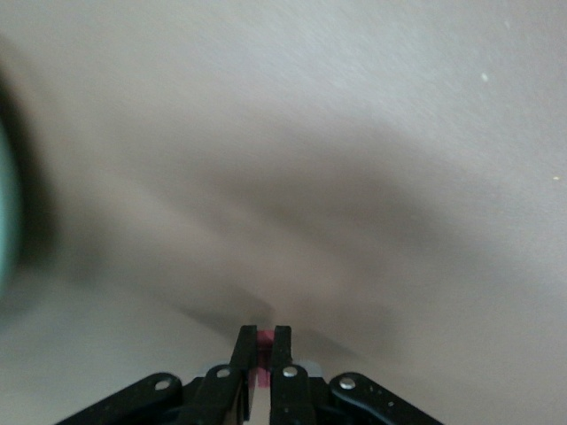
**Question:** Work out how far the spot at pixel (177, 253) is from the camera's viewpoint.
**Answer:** 6.5 inches.

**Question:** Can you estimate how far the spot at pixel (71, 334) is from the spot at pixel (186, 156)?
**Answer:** 4.8 inches.

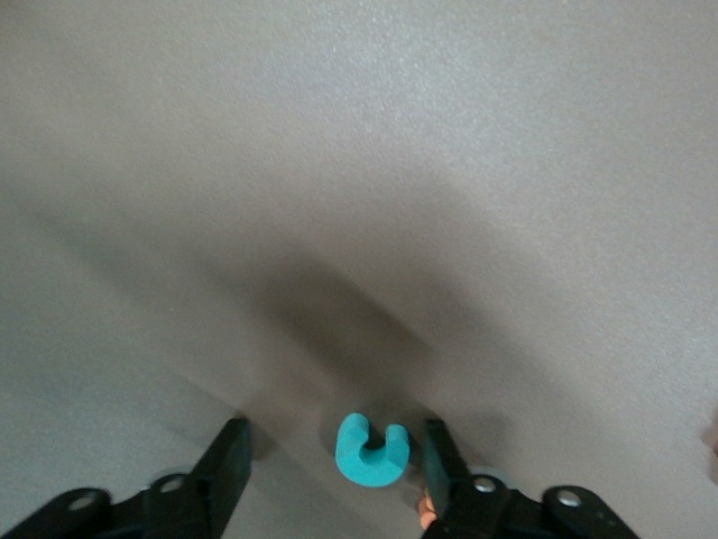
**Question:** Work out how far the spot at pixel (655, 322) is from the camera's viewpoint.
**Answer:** 5.3 inches.

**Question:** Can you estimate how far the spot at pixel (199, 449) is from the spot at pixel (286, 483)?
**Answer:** 1.3 inches.

